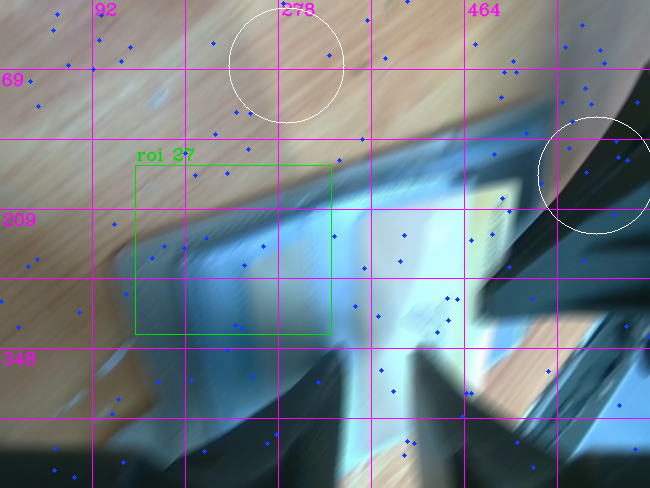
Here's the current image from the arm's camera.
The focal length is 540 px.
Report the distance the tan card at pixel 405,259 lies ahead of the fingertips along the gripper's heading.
About 0.022 m.
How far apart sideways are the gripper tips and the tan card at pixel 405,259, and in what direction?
Right 0.008 m.
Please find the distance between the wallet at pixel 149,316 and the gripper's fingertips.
About 0.060 m.
